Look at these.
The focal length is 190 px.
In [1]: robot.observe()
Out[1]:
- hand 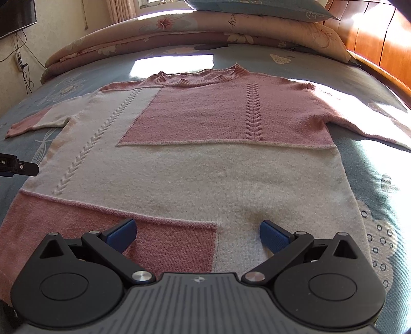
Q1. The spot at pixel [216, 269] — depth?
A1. 12.7 centimeters.

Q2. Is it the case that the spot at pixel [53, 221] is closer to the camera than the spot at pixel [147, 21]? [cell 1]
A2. Yes.

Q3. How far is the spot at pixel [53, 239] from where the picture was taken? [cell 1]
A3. 6.9 centimeters.

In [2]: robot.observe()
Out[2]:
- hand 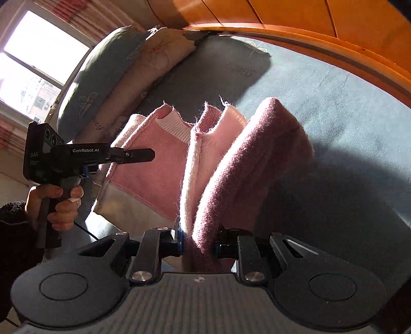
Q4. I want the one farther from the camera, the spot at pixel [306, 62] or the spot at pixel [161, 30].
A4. The spot at pixel [161, 30].

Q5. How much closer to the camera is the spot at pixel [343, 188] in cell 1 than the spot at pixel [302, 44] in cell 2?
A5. 19.9 centimeters.

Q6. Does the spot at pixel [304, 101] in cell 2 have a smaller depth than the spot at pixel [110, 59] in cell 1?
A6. Yes.

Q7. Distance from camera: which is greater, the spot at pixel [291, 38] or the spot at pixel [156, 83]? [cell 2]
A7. The spot at pixel [156, 83].

